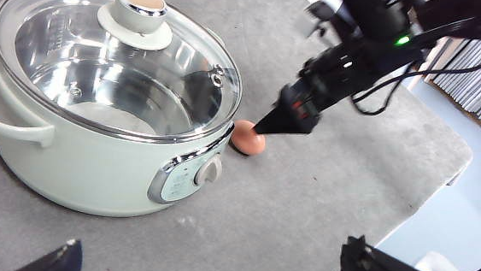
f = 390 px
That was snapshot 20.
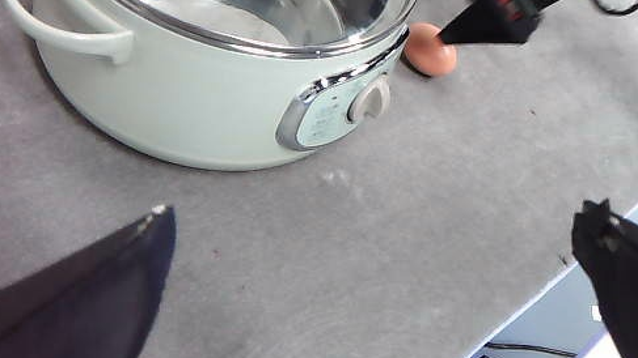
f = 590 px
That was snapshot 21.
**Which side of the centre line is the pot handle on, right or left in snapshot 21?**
left

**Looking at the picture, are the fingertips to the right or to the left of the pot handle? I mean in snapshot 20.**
right

